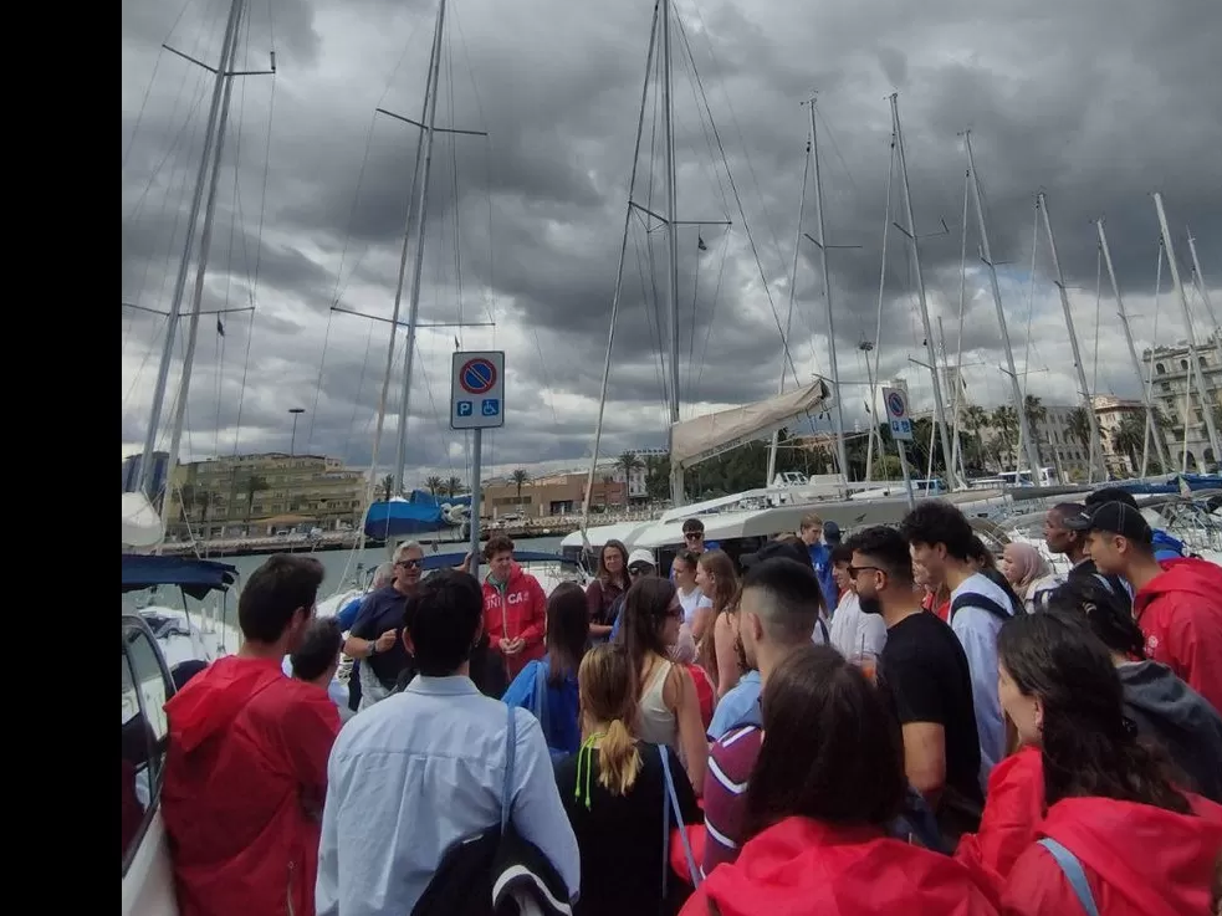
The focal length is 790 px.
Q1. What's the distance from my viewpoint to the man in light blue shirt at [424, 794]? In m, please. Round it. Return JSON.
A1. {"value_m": 1.71}

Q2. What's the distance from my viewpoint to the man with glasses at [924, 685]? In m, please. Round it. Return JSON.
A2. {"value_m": 2.03}

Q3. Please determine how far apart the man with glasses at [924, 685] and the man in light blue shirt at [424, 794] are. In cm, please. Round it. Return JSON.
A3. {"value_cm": 123}

